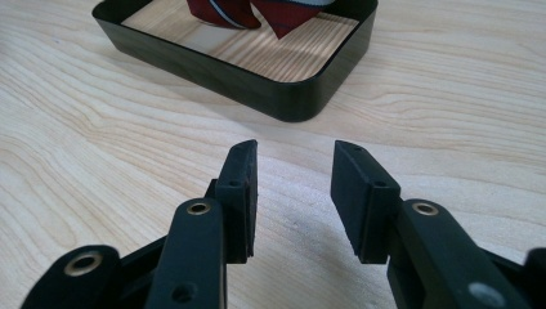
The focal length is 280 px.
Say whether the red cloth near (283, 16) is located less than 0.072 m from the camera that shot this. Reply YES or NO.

NO.

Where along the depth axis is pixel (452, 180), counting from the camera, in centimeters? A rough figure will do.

13 cm.

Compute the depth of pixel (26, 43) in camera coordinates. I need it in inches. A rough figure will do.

10 in.

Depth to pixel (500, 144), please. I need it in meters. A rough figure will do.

0.14 m.

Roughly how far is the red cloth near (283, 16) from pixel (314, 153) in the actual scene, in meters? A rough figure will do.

0.09 m.

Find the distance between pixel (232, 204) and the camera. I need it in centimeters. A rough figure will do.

7 cm.

